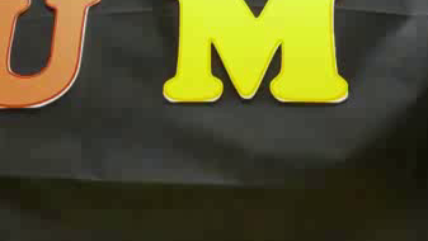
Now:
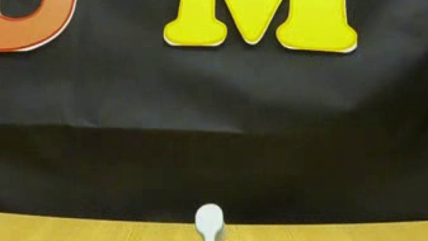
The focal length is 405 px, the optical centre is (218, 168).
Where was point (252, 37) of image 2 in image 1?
[246, 91]
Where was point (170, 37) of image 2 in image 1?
[170, 94]
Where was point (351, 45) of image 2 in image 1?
[342, 94]
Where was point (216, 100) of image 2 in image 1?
[215, 153]
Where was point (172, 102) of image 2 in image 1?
[173, 155]
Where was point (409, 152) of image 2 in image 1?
[404, 194]
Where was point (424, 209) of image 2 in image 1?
out of view
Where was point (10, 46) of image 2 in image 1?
[21, 102]
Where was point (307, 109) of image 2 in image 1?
[302, 158]
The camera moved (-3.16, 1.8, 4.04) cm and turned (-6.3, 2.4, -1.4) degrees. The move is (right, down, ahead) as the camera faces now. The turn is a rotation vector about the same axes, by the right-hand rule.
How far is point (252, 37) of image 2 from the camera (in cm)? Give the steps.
Match in image 1: (246, 91)
Lens distortion: too large to triangulate
Depth by eye ≈ 65.9 cm
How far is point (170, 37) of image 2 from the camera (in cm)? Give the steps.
Match in image 1: (170, 94)
Lens distortion: too large to triangulate
Depth by eye ≈ 65.9 cm
